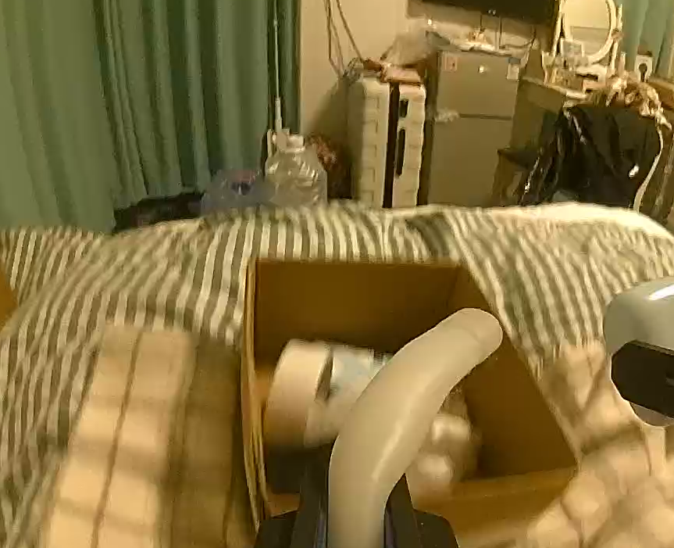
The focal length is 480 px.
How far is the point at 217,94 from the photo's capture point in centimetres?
216.0

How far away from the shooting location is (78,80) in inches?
63.98

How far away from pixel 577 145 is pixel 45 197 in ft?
5.580

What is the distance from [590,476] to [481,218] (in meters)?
0.398

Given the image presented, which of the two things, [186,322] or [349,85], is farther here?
[349,85]

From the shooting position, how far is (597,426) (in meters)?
0.339

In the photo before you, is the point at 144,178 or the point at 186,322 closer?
the point at 186,322

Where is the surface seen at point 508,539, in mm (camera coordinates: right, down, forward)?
(114, 170, 267)

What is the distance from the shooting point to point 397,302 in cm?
41.5

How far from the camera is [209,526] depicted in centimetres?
28.0

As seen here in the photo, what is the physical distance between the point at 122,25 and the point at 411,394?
234.8 centimetres

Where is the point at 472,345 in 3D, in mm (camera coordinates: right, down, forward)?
(42, 21, 145)

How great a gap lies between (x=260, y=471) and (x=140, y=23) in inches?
90.42

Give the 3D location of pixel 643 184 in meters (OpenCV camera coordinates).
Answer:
(1.021, -0.346, 1.374)

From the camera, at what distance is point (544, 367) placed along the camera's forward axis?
0.414m

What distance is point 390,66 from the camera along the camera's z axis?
6.582ft

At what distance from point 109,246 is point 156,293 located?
6.62 inches

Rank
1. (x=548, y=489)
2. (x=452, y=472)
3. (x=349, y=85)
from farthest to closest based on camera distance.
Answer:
1. (x=349, y=85)
2. (x=452, y=472)
3. (x=548, y=489)

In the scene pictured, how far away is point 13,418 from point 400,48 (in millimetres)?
2207

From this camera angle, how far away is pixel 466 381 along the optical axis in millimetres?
390

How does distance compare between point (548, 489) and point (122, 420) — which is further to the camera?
point (122, 420)

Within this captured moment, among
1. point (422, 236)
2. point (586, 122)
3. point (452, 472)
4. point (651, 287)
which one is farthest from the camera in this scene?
point (586, 122)

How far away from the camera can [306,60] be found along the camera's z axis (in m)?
2.159
